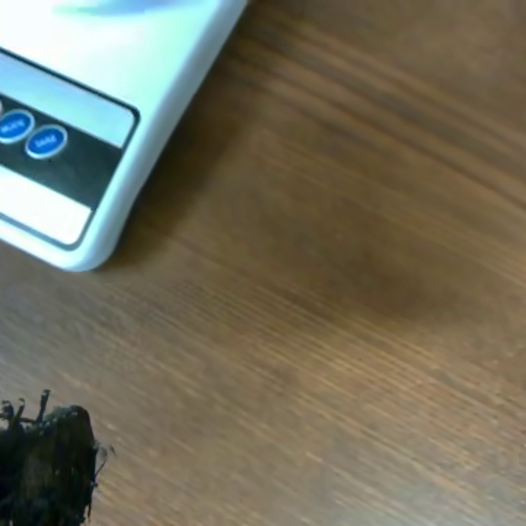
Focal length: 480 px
[request] What is the fingertip distance to the white scale at <28, 92> in mm? A rough figure will do.
[reply] Approx. 166 mm.
